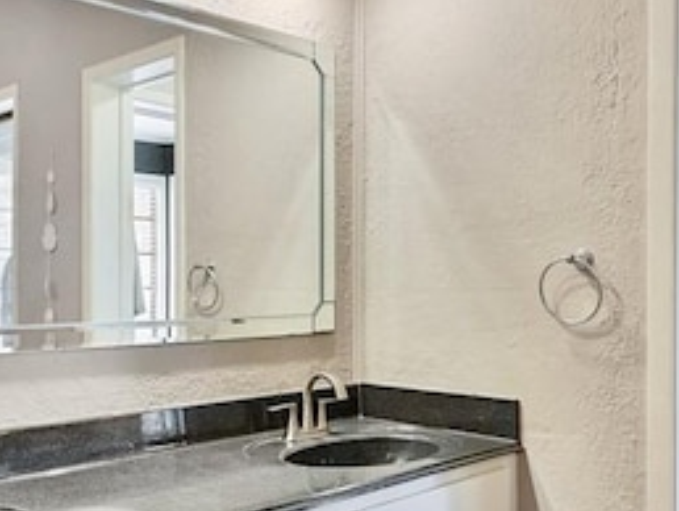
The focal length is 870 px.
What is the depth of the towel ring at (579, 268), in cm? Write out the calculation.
Edge pixels: (577, 249), (577, 331)
True size ≈ 18.5 cm
Size in the image = 331 − 249 = 82 px
Depth = focal length × true size ÷ size in the image = 870 × 18.5 ÷ 82 = 196.3 cm
